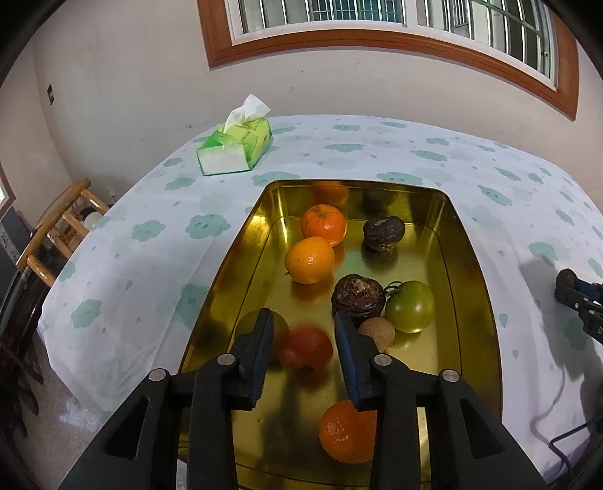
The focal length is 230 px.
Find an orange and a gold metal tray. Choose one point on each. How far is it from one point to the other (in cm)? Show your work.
Orange: at (323, 220), depth ≈ 19.7 cm
Gold metal tray: at (279, 451), depth ≈ 10.7 cm
Difference in the image plane ≈ 15.8 cm
Depth difference = 19.7 - 10.7 = 9.0 cm
Total distance = sqrt(difference in the image plane^2 + depth difference^2) = sqrt(15.8^2 + 9.0^2) = 18.2 cm
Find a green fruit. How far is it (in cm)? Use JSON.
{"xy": [411, 305], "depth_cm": 13.8}
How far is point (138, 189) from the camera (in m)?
0.385
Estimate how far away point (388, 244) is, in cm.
19.2
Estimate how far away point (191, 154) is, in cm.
46.4
